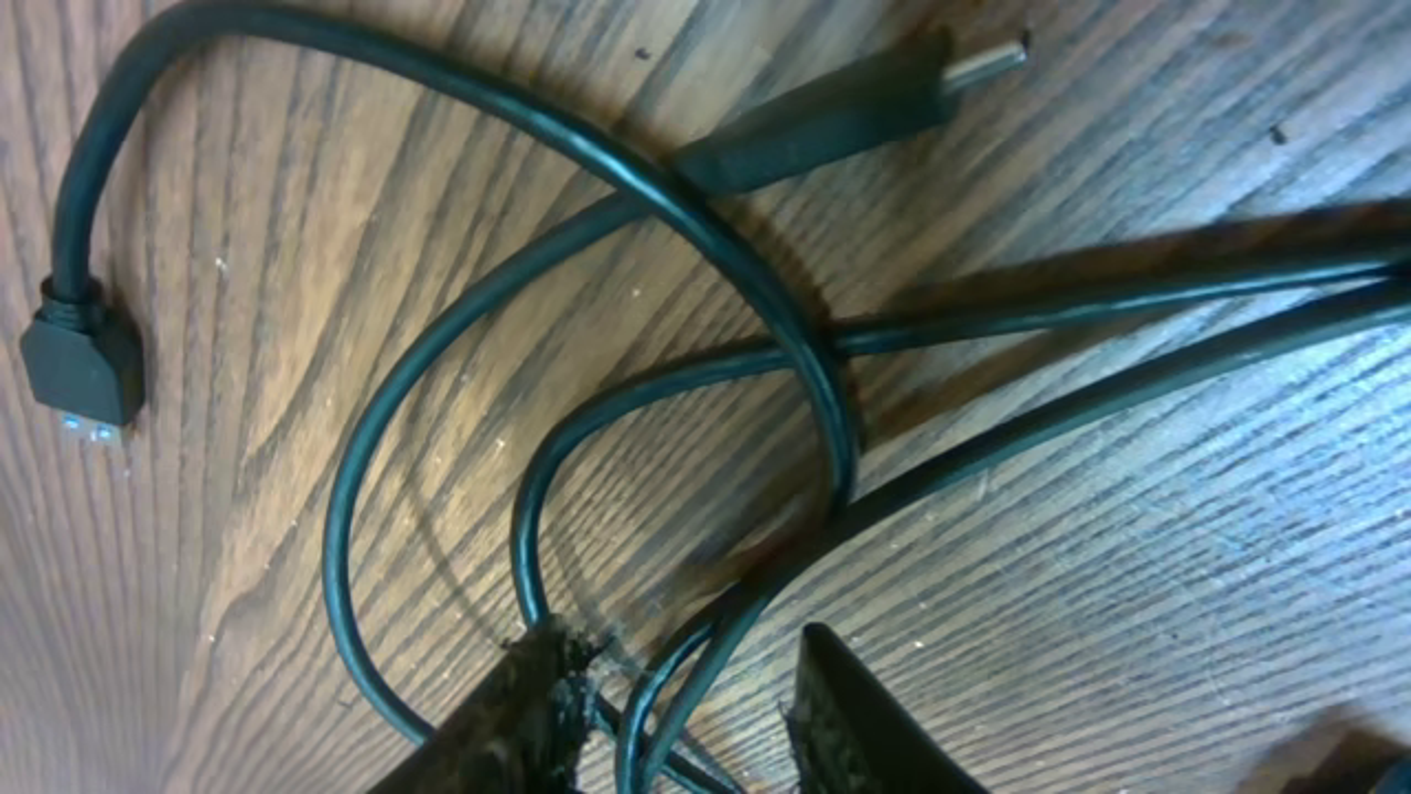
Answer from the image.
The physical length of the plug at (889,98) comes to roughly 36 millimetres.
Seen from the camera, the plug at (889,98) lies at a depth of 67 millimetres.
